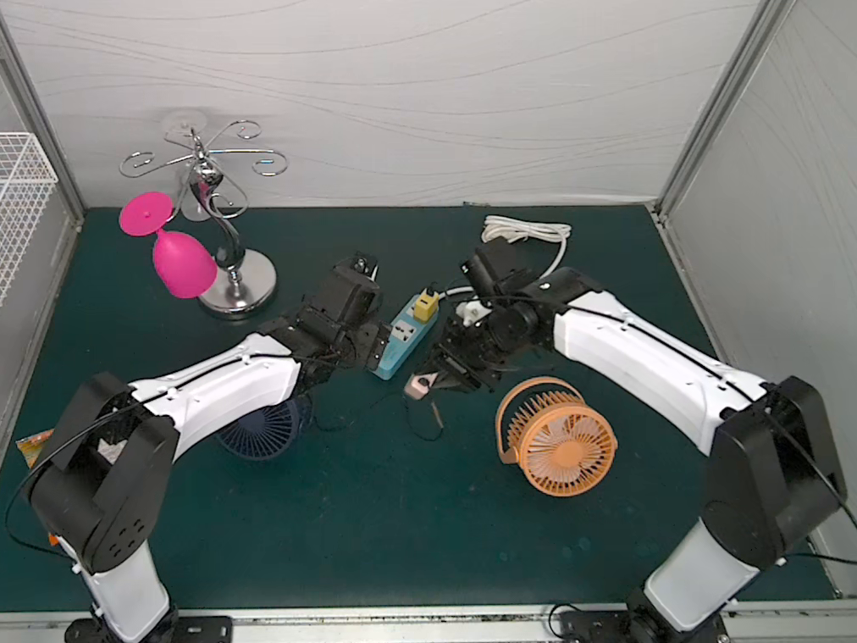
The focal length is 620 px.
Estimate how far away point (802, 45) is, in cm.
91.9
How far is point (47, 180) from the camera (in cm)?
80.8
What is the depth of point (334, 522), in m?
0.86
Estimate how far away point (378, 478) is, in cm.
90.0
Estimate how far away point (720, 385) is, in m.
0.50
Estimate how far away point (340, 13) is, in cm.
95.6
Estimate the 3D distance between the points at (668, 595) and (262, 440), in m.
0.51
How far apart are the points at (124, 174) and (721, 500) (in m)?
0.80
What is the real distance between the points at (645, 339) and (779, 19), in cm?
70.2
